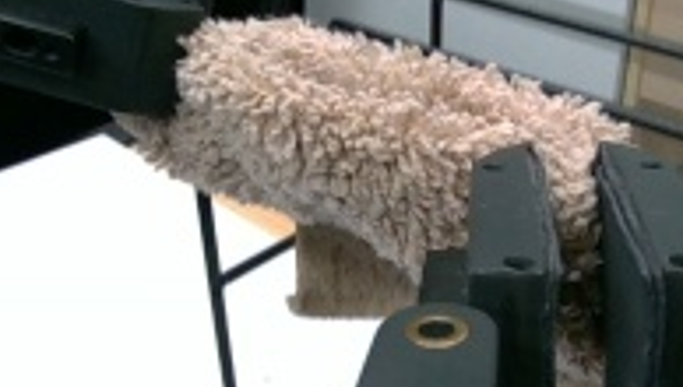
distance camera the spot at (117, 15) 0.150 m
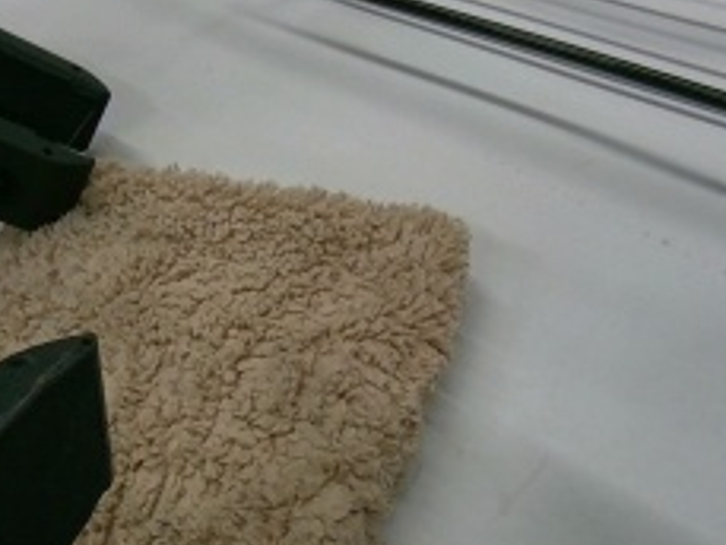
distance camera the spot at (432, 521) 0.134 m
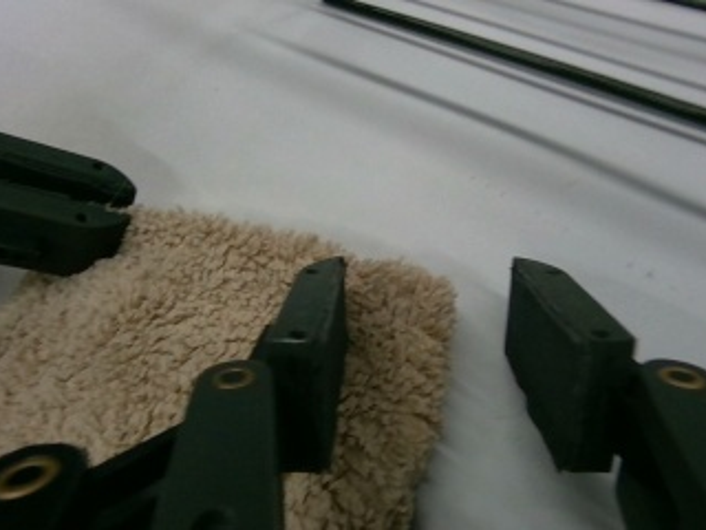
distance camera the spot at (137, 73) 0.196 m
